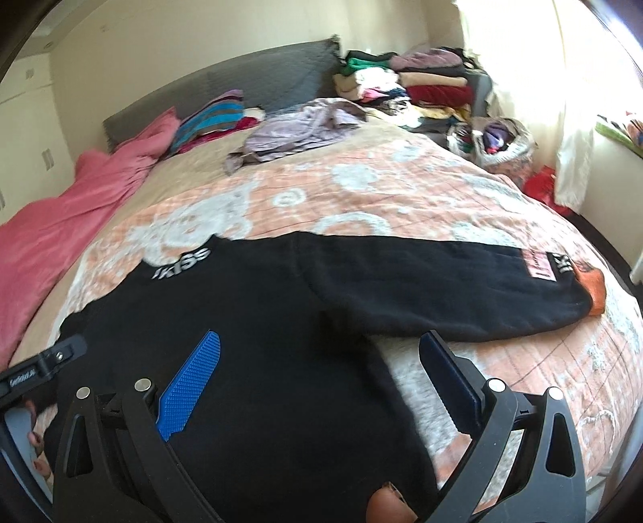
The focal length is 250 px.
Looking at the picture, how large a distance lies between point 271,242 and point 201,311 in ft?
0.398

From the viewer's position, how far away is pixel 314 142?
0.700 metres

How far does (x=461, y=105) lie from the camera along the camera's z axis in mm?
1205

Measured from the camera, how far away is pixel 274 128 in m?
0.702

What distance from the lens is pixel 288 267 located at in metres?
0.264

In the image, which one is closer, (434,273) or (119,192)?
(434,273)

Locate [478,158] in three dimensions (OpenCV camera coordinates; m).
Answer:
(0.843, -0.563, 1.028)

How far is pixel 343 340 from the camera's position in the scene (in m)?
0.184

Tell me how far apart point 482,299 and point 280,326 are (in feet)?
0.609

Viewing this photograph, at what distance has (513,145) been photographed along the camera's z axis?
901mm

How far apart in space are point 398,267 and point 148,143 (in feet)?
5.597

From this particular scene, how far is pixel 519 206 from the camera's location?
11.62 inches

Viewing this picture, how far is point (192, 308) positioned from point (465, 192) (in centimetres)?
43.3

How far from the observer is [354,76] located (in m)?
1.278

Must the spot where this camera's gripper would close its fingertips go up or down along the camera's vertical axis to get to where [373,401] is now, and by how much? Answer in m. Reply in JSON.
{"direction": "down", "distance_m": 0.056}

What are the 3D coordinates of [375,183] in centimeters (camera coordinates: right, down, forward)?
(9.9, -14.4, 41.3)

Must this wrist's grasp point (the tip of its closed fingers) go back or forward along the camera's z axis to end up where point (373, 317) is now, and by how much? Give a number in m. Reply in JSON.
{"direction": "forward", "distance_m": 0.054}

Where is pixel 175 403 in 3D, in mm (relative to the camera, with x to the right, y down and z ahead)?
(-50, 48, 64)

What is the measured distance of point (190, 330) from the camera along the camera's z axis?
0.734ft

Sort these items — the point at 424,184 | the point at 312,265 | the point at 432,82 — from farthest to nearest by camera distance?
the point at 432,82 → the point at 424,184 → the point at 312,265

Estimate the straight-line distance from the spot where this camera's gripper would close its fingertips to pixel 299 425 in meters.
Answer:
0.074

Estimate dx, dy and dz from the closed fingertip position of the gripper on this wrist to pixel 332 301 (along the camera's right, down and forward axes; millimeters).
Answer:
(10, -5, 84)

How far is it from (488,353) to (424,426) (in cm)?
7.9

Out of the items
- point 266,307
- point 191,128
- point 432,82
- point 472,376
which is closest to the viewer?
point 472,376

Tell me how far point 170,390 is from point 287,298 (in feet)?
0.555

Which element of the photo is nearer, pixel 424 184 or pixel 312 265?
pixel 312 265

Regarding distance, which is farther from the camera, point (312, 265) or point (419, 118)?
point (419, 118)
